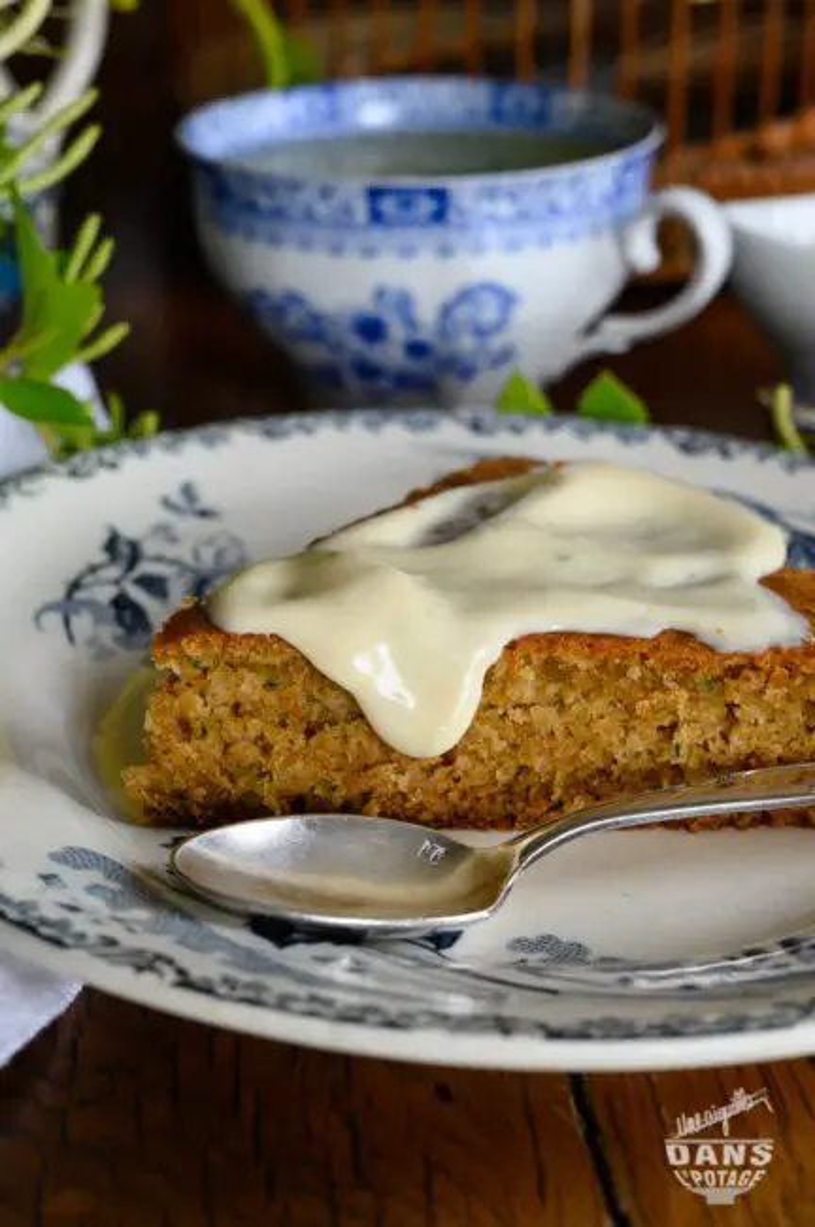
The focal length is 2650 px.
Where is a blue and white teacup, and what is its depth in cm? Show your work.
Location: (440, 229)
Edges: (199, 210), (727, 252)
Span in pixels = sqrt((727 - 199)^2 + (252 - 210)^2) = 530 px
True span ≈ 10.6 cm
Distance = focal length * true span / span in pixels = 2650 * 10.6 / 530 = 53.0 cm
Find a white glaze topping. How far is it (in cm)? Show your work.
Location: (508, 588)
Edges: (214, 621), (785, 542)
Span in pixels = sqrt((785 - 214)^2 + (621 - 542)^2) = 576 px
True span ≈ 8.6 cm
Distance = focal length * true span / span in pixels = 2650 * 8.6 / 576 = 39.6 cm
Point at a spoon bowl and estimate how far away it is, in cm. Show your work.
Location: (346, 871)
Edges: (172, 859), (504, 882)
Span in pixels = sqrt((504 - 172)^2 + (882 - 859)^2) = 333 px
True span ≈ 4.6 cm
Distance = focal length * true span / span in pixels = 2650 * 4.6 / 333 = 36.6 cm
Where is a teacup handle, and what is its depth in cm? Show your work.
Location: (651, 257)
Edges: (615, 352), (710, 199)
Span in pixels = sqrt((710 - 615)^2 + (352 - 199)^2) = 180 px
True span ≈ 3.7 cm
Distance = focal length * true span / span in pixels = 2650 * 3.7 / 180 = 54.5 cm
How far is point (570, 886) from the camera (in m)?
0.377
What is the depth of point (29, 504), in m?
0.441
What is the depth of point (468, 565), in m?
0.395
